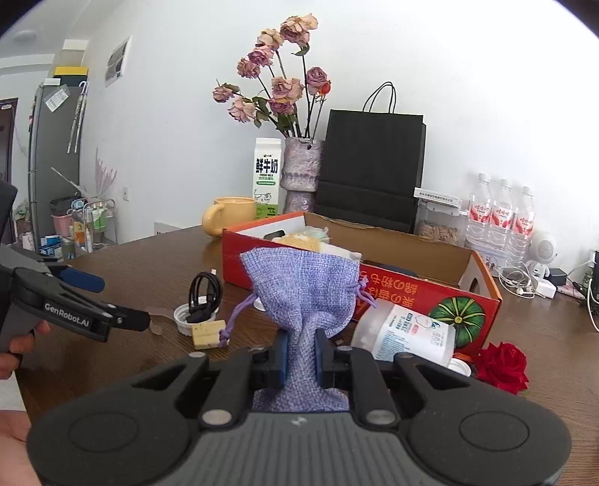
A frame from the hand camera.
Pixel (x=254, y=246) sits 32.1 centimeters from the camera.
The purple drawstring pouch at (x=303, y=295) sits 15.2 centimeters from the camera.
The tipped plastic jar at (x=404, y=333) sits 20.7 centimeters from the camera.
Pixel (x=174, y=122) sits 108.9 centimeters from the camera.
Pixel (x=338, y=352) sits 10.3 centimeters from the camera.
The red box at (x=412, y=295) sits 25.2 centimeters from the camera.
